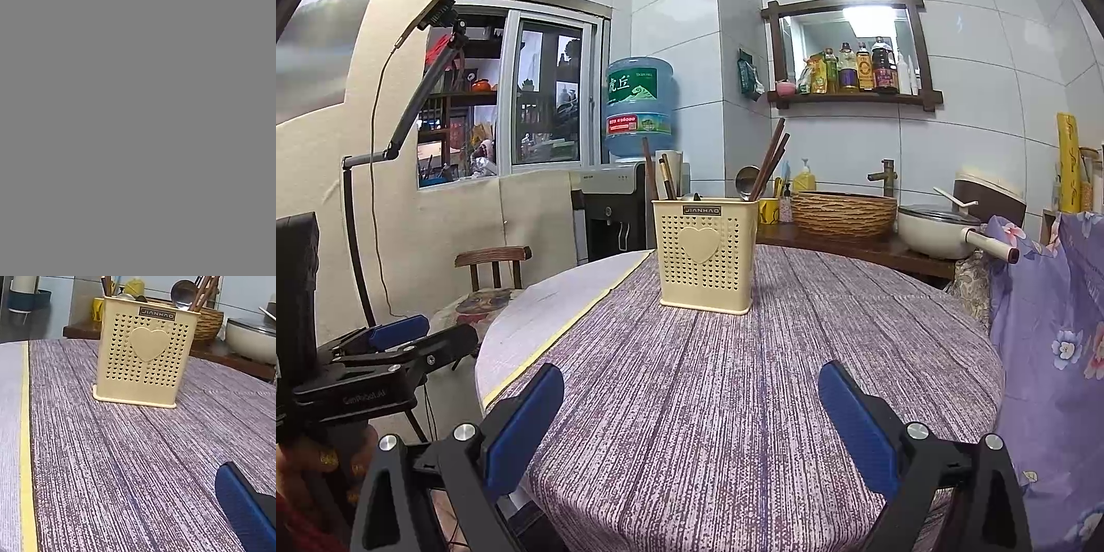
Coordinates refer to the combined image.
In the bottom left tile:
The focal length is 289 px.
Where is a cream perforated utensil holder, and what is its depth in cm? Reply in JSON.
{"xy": [144, 351], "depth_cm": 41.0}
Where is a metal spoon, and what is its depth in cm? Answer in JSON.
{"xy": [184, 292], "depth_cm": 42.7}
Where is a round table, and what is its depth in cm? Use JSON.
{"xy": [146, 469], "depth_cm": 28.5}
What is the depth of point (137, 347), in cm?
40.7
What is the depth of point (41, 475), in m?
0.251
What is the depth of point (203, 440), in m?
0.356
